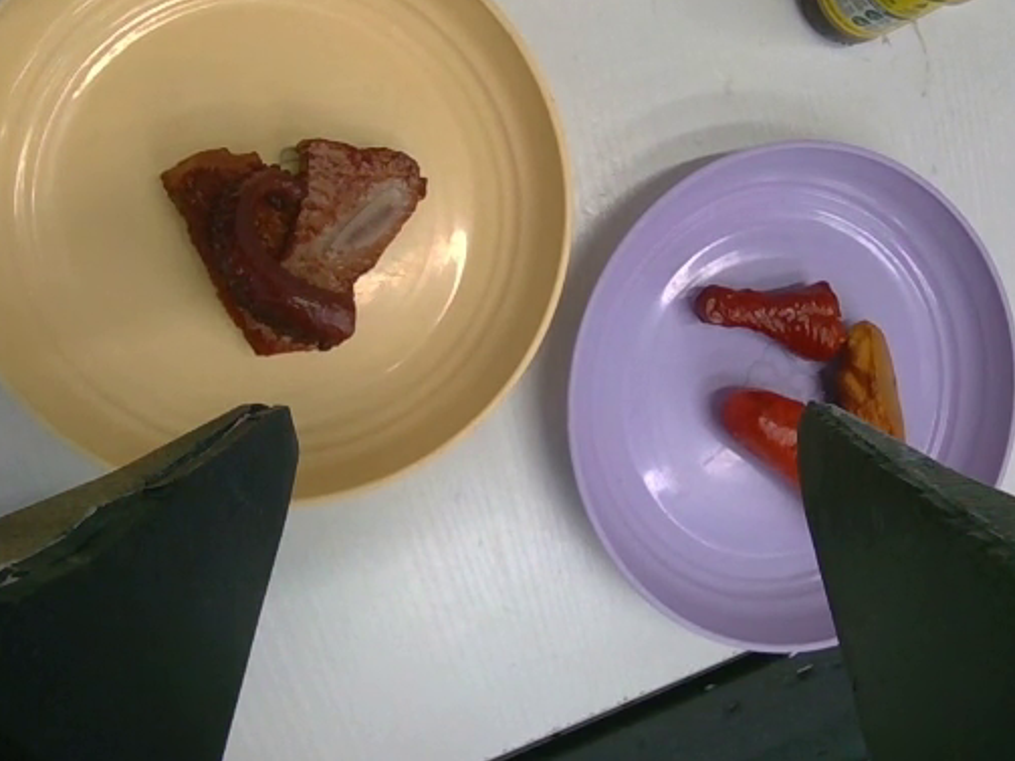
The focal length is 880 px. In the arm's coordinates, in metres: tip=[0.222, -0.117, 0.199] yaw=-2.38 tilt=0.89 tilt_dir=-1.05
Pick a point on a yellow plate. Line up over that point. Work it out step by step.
Yellow plate: at (245, 21)
Going straight down, the gripper lands at: (410, 359)
Gap right in the image ≈ -0.057 m
Gap up in the image ≈ 0.116 m
Image right, in the arm's axes = (cos(yaw), sin(yaw)) = (cos(-2.38), sin(-2.38)) = (-0.724, -0.690)
Image up, in the arm's axes = (-sin(yaw), cos(yaw)) = (0.690, -0.724)
Move = gap right × image right + gap up × image up = -0.057 × (-0.724, -0.690) + 0.116 × (0.690, -0.724) = (0.121, -0.045) m
Goal = tip + move = (0.222, -0.117) + (0.121, -0.045) = (0.343, -0.162) m
Distance to move = √(0.121² + (-0.045)²) = 0.129 m
Lined up to begin with (within 0.02 m)? 0.129 ≥ 0.02, so no
